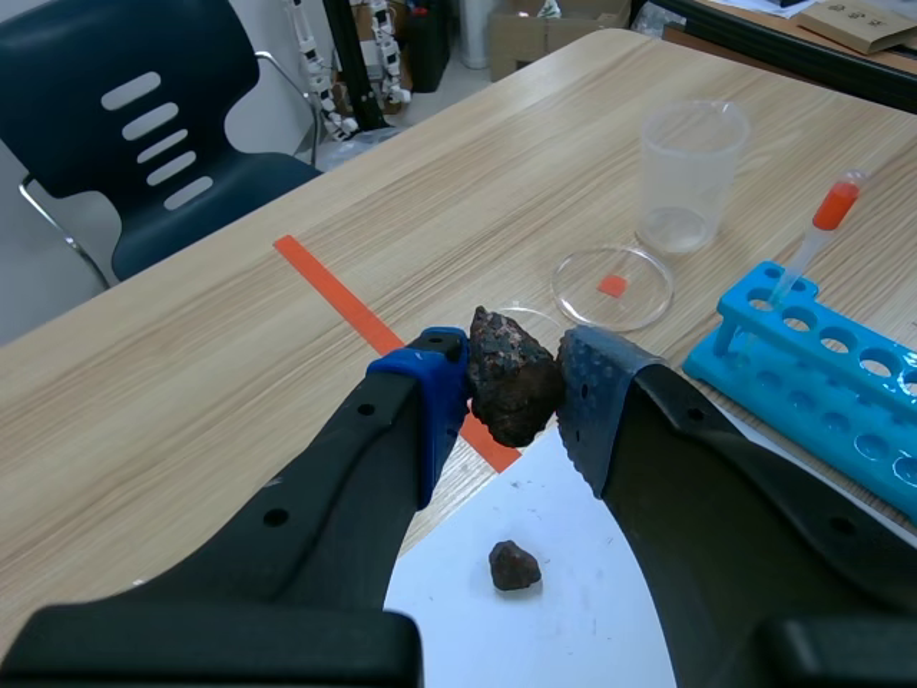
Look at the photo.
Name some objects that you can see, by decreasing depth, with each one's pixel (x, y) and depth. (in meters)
cardboard box: [368, 50], 1.995 m
dark blue chair: [129, 102], 0.958 m
orange tape strip: [340, 297], 0.473 m
clear plastic cup: [691, 151], 0.460 m
clear petri dish: [616, 288], 0.442 m
clear petri dish: [548, 331], 0.423 m
blue test tube rack: [838, 389], 0.349 m
white paper sheet: [592, 621], 0.294 m

